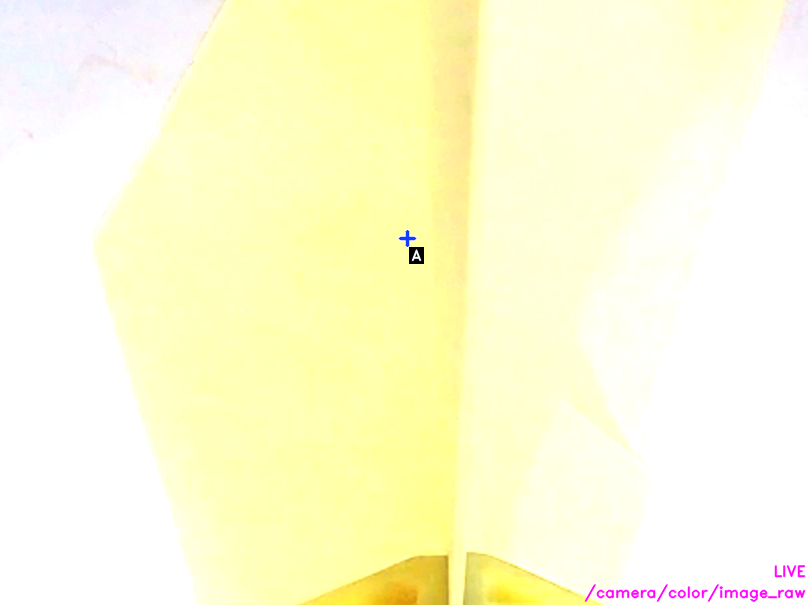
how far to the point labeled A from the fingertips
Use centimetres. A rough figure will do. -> 6 cm
